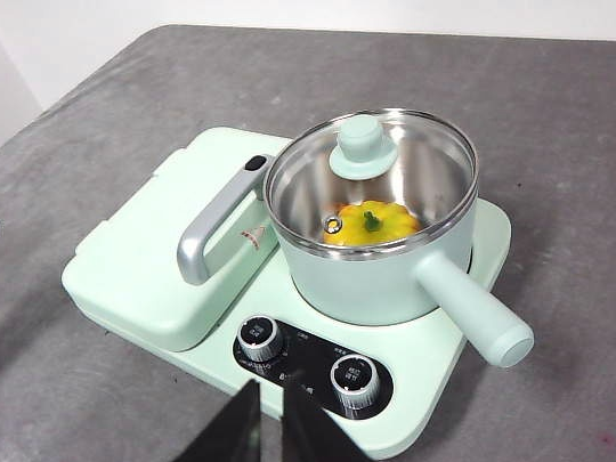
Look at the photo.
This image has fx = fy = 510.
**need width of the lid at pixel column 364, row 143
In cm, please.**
10.6 centimetres or so.

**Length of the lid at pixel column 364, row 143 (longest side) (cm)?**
Maybe 15.5 centimetres.

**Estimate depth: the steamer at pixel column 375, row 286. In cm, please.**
The depth is 36.7 centimetres.

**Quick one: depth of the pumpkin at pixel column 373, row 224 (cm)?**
39.8 centimetres.

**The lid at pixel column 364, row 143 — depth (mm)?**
Roughly 358 millimetres from the viewpoint.

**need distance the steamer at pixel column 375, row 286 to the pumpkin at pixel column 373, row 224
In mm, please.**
About 57 millimetres, straight-line.

